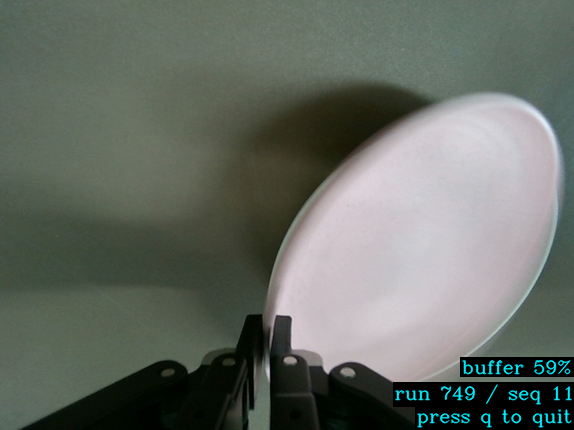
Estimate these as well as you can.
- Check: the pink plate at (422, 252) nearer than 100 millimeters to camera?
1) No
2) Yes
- 1)
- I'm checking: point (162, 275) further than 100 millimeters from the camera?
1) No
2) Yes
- 2)
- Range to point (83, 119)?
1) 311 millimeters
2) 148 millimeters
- 2)
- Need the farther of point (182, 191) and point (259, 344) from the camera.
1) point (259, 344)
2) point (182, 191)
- 2)
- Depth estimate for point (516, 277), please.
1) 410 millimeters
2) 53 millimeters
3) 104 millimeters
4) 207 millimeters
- 4)
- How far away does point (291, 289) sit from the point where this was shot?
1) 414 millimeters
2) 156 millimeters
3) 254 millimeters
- 2)
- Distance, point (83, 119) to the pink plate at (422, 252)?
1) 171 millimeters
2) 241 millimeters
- 1)
